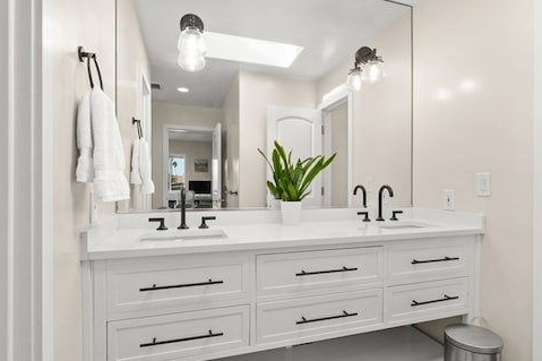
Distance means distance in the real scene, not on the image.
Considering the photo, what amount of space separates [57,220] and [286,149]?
1.35 m

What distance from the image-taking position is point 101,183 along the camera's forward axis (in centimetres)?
101

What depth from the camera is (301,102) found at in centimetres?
205

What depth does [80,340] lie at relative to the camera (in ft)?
3.61

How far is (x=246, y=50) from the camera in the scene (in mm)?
1961

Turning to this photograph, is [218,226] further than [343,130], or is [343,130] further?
[343,130]

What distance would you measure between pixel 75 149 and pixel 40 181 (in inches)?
13.4

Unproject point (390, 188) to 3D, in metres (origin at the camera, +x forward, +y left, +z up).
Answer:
(2.13, -0.85, -0.05)

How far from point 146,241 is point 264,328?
0.62m

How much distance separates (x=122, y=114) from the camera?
64.6 inches

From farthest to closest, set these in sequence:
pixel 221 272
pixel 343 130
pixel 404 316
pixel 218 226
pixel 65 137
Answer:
pixel 343 130 → pixel 218 226 → pixel 404 316 → pixel 221 272 → pixel 65 137

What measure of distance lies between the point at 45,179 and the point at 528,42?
1970 millimetres

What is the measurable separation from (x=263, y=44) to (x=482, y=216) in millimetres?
1656

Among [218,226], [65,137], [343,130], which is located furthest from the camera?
[343,130]

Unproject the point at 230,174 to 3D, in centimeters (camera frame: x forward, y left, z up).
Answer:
(192, 24, 4)

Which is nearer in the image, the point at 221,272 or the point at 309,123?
the point at 221,272

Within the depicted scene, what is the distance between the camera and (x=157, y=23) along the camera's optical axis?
1.85 metres

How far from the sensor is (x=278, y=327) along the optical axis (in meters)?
1.30

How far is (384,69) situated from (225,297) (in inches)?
73.9

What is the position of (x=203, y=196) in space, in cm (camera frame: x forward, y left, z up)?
(187, 39, -9)

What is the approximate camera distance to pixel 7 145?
0.72m

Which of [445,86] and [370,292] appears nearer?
[370,292]

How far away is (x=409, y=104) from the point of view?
2.18m
